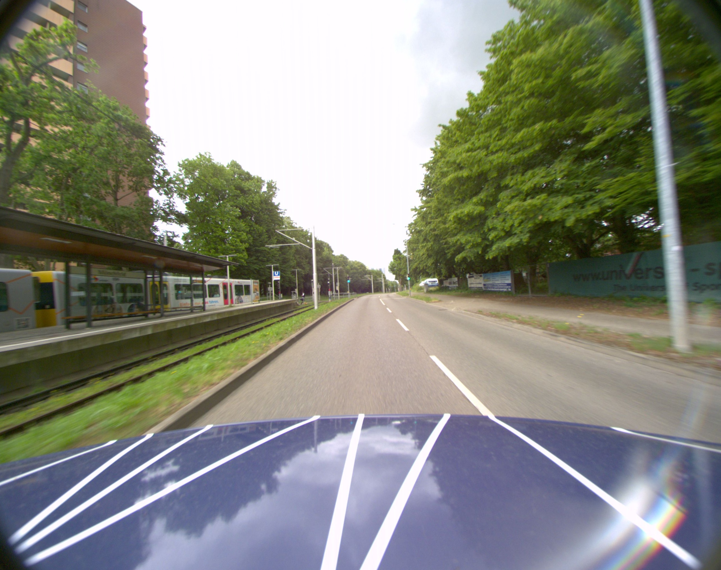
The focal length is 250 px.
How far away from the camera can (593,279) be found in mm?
11938

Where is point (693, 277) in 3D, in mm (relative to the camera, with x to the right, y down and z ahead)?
(10678, -325, 8150)

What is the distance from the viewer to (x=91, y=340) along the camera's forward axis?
7.28 m

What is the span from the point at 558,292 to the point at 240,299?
25.9 metres

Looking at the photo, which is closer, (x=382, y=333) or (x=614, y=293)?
(x=382, y=333)

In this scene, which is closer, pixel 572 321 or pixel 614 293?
pixel 572 321

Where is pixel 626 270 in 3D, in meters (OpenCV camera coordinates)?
(10.77, -0.72, 10.29)

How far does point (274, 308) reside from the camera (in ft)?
78.9

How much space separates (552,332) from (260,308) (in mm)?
17751

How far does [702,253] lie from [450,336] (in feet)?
27.1

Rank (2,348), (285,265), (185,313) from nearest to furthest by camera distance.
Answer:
1. (2,348)
2. (185,313)
3. (285,265)

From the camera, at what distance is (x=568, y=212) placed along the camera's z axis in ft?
27.5

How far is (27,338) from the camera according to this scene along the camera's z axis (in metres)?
8.57

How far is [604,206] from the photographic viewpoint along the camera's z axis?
7996 mm

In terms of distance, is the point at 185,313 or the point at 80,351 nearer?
the point at 80,351

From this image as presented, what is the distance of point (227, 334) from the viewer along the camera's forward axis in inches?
524

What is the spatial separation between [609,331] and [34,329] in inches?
816

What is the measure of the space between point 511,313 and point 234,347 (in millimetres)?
11807

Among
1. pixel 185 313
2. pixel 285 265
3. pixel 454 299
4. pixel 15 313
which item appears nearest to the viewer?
pixel 15 313

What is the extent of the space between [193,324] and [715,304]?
1888cm

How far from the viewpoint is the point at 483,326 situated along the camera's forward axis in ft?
31.7

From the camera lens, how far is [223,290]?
75.5 ft

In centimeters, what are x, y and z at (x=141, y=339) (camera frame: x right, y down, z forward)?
(-778, 181, 892)
